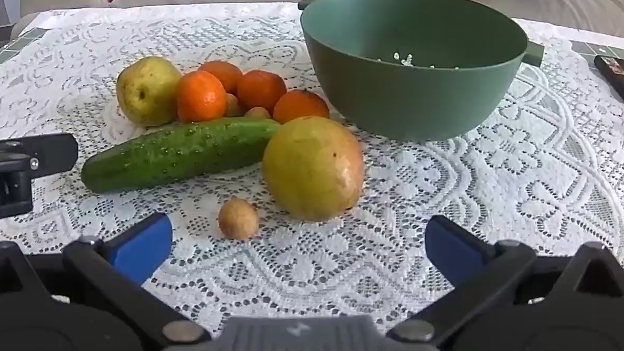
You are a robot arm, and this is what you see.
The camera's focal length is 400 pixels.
Were the photo printed and hung upside down on a wall, which of the green cucumber or the small brown fruit at (236,216) would be seen nearer the ceiling?
(A) the green cucumber (B) the small brown fruit

B

After turning the picture upside down, would the small brown fruit at (236,216) end up nearer the bottom edge than the green cucumber?
(A) yes (B) no

B

Which item needs only a narrow doorway for the arm to carry it through, the small brown fruit at (236,216) or the green bowl at (464,50)?
(A) the small brown fruit (B) the green bowl

A

